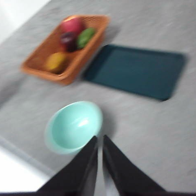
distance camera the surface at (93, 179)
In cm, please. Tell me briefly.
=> In this image, the depth of the surface at (93, 179) is roughly 10.1 centimeters.
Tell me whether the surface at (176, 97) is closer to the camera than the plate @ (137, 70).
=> Yes.
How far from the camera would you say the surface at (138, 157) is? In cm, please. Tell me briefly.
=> The estimated depth of the surface at (138, 157) from the camera is 37.8 centimeters.
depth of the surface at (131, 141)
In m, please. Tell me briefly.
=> The surface at (131, 141) sits 0.403 meters from the camera.
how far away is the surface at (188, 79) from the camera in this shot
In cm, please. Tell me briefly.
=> The distance from the camera to the surface at (188, 79) is 46.0 centimeters.
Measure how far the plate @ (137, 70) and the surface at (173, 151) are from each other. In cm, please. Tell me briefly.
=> As the crow flies, the plate @ (137, 70) to the surface at (173, 151) is 24.2 centimeters.
